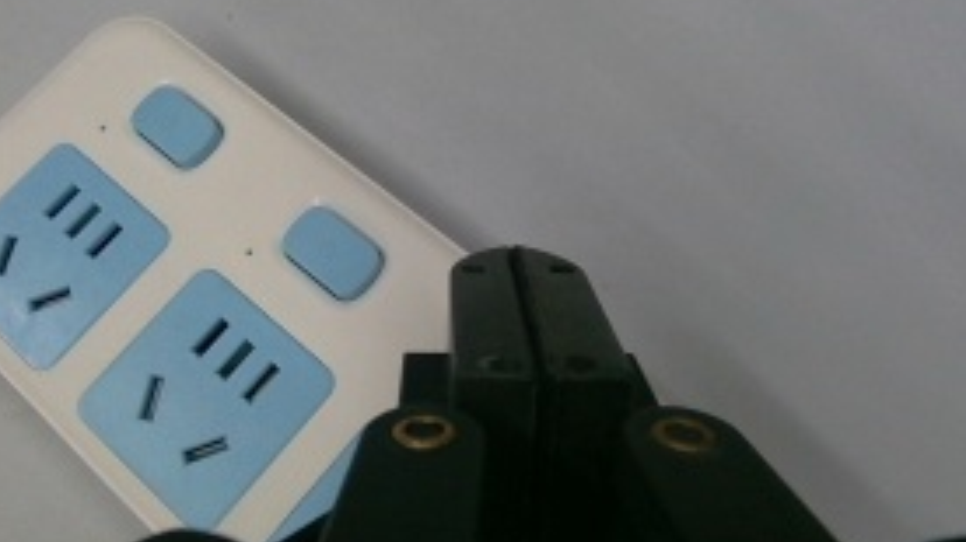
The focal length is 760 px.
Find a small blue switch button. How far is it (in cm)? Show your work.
Location: (327, 246)
Opposite edges: (296, 220), (368, 281)
Span in pixels = √((368 - 296)² + (281 - 220)²) = 94 px
True span ≈ 1.7 cm
Distance = focal length × true span / span in pixels = 760 × 1.7 / 94 = 13.7 cm
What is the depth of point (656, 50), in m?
0.17
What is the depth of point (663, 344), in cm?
15.3
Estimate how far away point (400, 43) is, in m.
0.18
